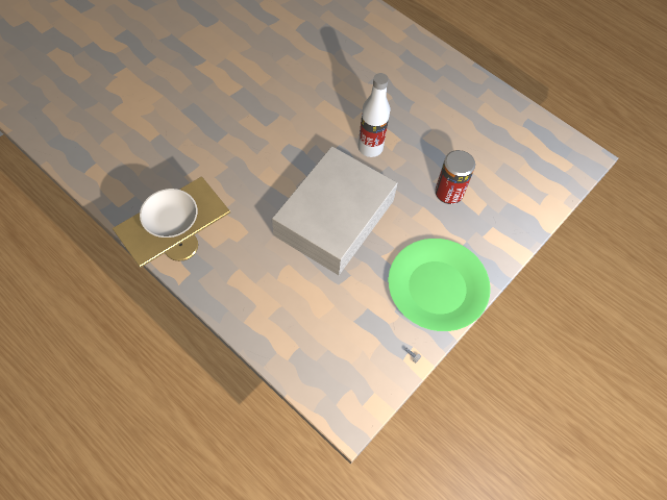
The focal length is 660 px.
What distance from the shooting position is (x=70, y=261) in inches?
88.65

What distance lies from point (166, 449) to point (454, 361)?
3.094ft

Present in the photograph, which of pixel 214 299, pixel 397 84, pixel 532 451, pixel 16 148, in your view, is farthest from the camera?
pixel 16 148

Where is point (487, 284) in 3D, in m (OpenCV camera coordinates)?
(0.320, 0.073, 1.368)

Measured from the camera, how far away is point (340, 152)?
144.4cm

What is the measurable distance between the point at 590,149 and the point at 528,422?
0.922 m

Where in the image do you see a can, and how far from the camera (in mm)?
(454, 176), 1383 mm

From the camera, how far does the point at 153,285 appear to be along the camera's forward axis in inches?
87.54

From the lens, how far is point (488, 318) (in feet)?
7.283

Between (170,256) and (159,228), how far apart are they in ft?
0.363

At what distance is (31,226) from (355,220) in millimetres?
1452

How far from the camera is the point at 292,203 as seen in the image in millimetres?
1378

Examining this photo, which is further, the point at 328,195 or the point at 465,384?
the point at 465,384

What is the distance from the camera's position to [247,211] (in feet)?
4.762

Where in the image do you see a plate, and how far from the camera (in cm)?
(439,284), 138.4 cm

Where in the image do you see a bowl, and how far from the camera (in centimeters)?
(168, 213), 130.6 centimeters

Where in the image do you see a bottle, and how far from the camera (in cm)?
(374, 119), 141.2 cm

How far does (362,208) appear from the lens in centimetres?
138.0

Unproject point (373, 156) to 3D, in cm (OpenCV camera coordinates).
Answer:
(9.4, -21.7, 153.4)

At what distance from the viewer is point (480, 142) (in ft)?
5.143

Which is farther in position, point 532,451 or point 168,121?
point 532,451
